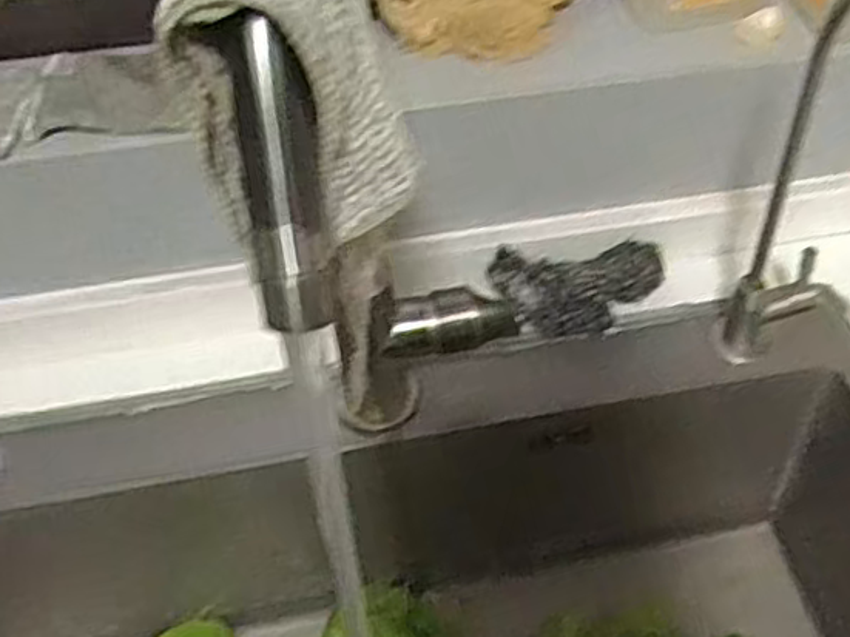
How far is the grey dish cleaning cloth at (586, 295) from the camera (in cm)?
65.2
